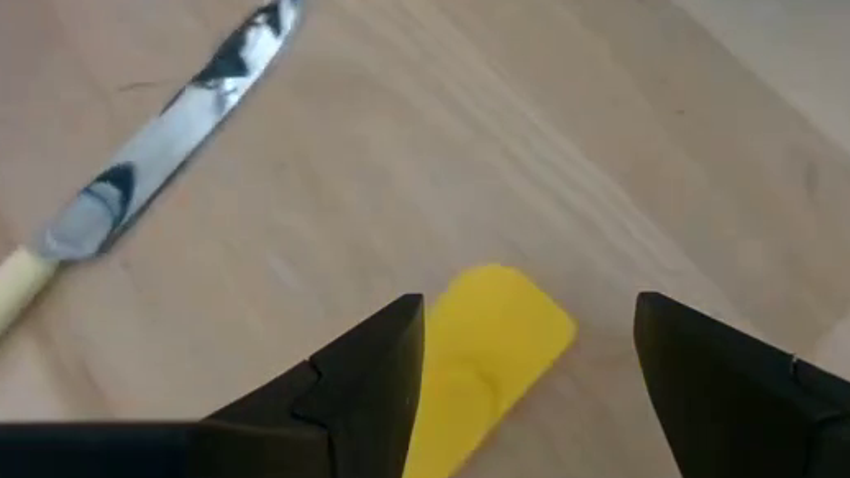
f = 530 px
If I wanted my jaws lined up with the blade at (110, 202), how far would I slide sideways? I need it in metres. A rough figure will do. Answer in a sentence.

To be in line with the blade at (110, 202), the fingertips should slide 0.12 m to the left.

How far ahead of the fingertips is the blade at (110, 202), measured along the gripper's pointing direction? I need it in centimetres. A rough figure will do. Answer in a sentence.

Along the gripper's pointing direction, the blade at (110, 202) lies ahead of the fingertips by 5 cm.

